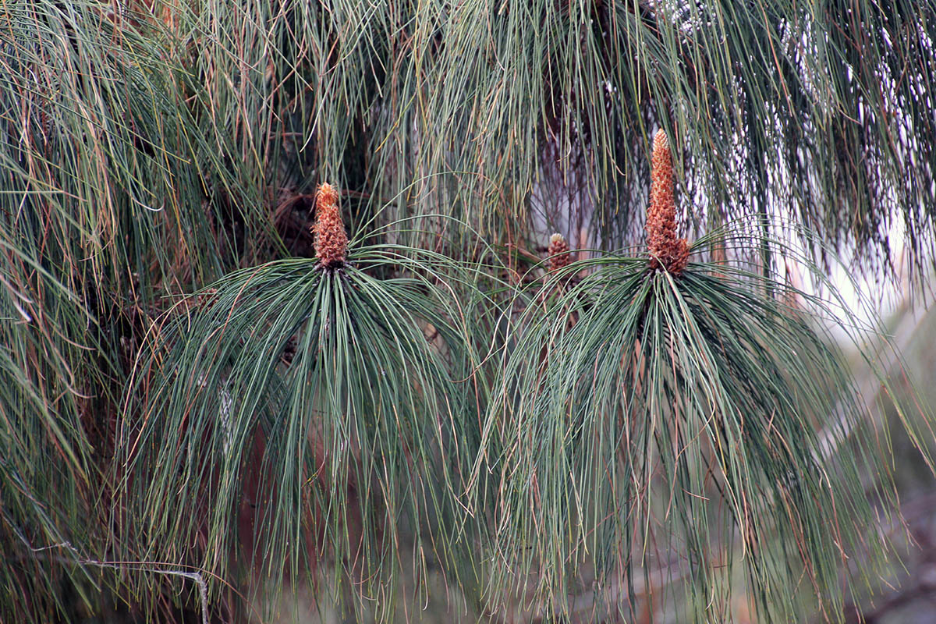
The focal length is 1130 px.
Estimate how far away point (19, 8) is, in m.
0.930
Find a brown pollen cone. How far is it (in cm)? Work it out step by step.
Position in the image: (664, 212)
Edges: (658, 130), (668, 271)
Size in the image = √((668 - 658)² + (271 - 130)²) = 141 px
Actual size ≈ 11.0 cm
Depth = focal length × actual size / size in the image = 1130 × 11.0 / 141 = 88.2 cm
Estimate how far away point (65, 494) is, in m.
0.973
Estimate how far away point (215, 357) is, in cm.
98.0
